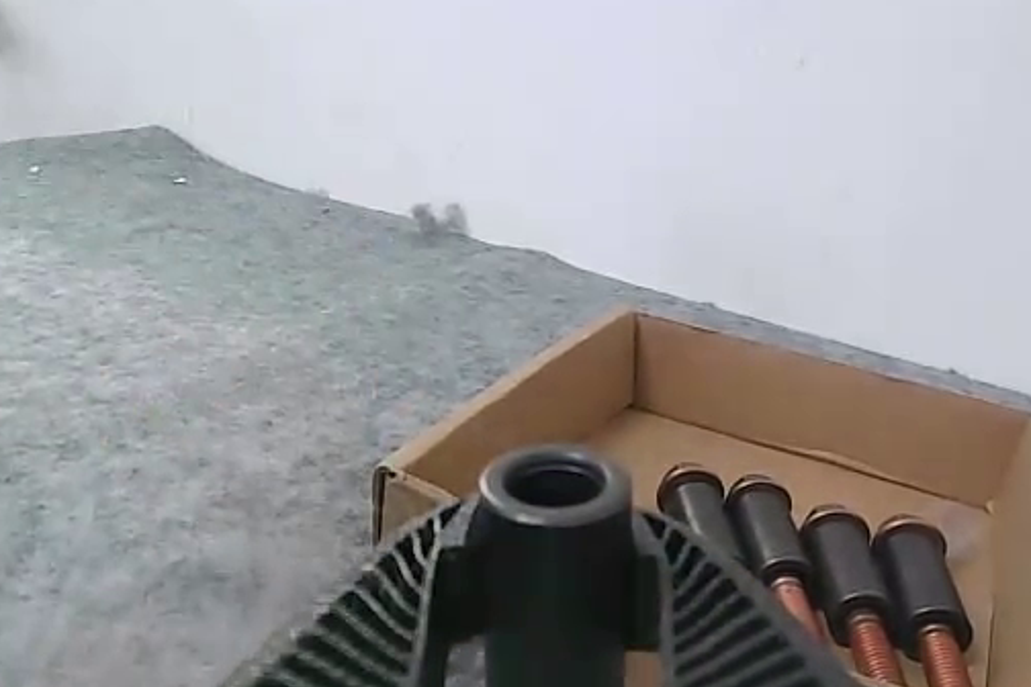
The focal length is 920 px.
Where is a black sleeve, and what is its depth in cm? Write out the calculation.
Pixel: (551, 587)
Edge pixels: (477, 608), (637, 592)
Apparent span = sqrt((637 - 477)^2 + (608 - 592)^2) = 161 px
Physical span ≈ 2.0 cm
Depth = focal length * physical span / apparent span = 920 * 2.0 / 161 = 11.4 cm
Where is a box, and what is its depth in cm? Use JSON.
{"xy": [847, 434], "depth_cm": 33.4}
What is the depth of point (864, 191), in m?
0.449
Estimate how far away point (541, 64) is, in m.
0.513
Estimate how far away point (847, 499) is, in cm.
31.9
